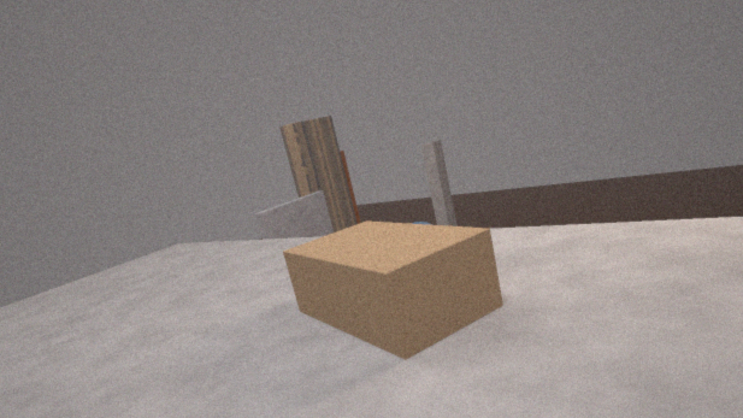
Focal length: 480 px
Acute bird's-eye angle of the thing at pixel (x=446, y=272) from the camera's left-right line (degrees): 56
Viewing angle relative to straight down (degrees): 81
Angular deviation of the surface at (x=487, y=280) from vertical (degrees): 0
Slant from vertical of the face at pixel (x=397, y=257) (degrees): 90
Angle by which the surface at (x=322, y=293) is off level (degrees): 90
